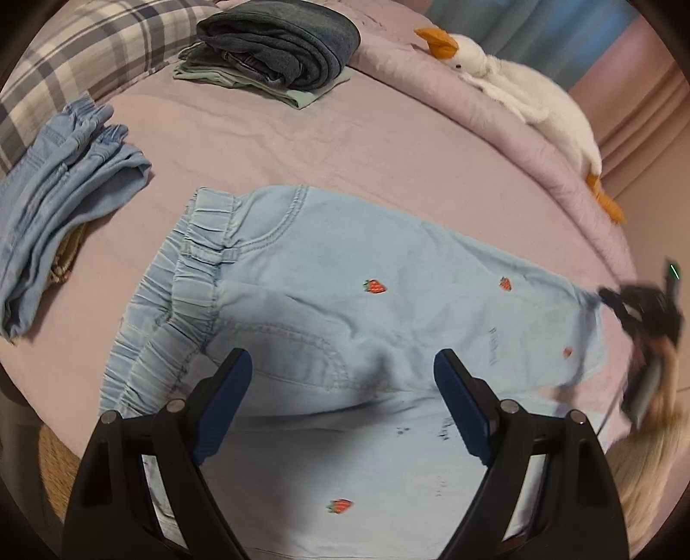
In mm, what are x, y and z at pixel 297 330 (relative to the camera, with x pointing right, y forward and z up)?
(-32, 169, -32)

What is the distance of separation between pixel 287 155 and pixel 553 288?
40.0 cm

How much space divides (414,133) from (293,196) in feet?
0.87

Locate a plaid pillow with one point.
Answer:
(78,52)

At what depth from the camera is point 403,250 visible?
0.749 feet

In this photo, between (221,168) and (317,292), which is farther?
(221,168)

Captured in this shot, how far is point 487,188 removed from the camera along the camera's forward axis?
36.4 centimetres

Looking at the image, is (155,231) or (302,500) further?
(155,231)

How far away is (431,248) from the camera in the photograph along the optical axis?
24.0 cm

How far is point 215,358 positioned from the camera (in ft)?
0.48

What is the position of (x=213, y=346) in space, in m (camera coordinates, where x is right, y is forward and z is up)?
(-0.084, 0.150, -0.042)

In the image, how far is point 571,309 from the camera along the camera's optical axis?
0.31 metres

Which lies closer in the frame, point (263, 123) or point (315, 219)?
point (315, 219)

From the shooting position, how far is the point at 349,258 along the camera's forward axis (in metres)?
0.21

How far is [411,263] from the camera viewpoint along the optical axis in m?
0.23

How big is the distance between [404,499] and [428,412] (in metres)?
0.08

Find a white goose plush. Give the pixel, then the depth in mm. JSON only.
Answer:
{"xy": [518, 86], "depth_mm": 476}

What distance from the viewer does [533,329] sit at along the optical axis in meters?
0.27

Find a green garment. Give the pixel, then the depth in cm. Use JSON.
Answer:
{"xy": [302, 98], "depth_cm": 28.8}

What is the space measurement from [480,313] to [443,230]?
0.09 meters
